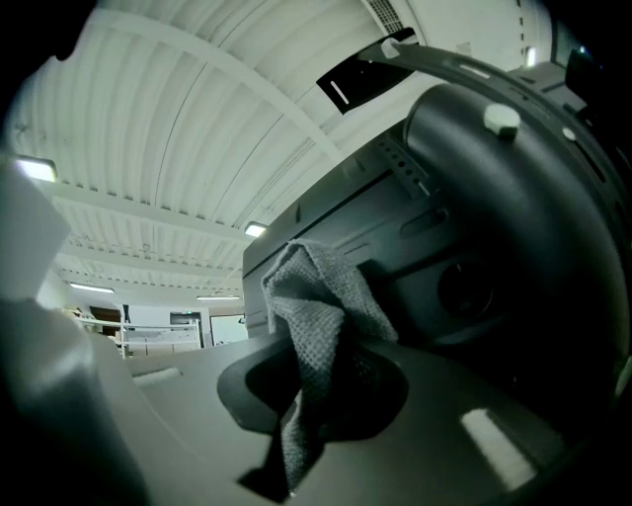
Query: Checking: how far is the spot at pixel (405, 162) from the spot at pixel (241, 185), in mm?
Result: About 1796 mm apart.
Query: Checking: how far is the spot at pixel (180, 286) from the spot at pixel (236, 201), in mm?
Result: About 3465 mm apart.
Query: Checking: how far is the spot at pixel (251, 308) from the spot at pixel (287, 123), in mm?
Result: About 1476 mm apart.
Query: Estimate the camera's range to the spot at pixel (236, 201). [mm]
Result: 1670 mm or so.
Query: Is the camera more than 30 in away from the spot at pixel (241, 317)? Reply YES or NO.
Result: YES
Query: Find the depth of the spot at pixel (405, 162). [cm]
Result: 14.4 cm or so.
